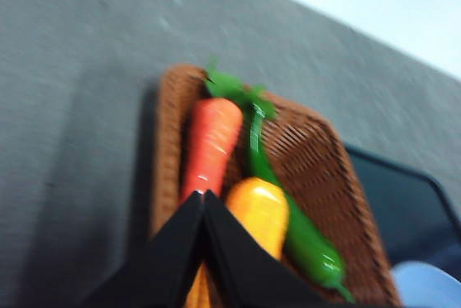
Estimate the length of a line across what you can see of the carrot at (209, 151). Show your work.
Actual size ≈ 3.4 cm
Endpoints: (188, 149), (230, 154)
Size in the image = √((230 - 188)² + (154 - 149)²) = 42 px
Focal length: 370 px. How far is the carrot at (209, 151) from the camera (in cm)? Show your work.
Distance from the camera = focal length · actual size / size in the image = 370 · 3.4 / 42 = 30.0 cm
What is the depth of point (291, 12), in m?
0.725
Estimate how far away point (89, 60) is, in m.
0.374
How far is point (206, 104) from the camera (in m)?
0.313
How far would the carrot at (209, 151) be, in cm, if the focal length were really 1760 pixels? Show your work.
Distance from the camera = focal length · actual size / size in the image = 1760 · 3.4 / 42 = 142.5 cm
